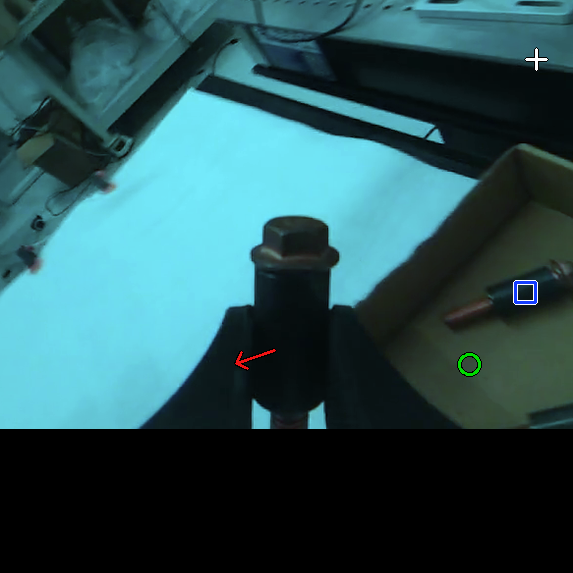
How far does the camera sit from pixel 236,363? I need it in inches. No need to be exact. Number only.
4
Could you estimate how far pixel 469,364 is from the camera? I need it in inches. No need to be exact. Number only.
11
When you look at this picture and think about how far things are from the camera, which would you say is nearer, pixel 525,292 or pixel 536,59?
pixel 525,292
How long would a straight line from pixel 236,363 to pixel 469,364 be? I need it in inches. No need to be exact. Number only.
9
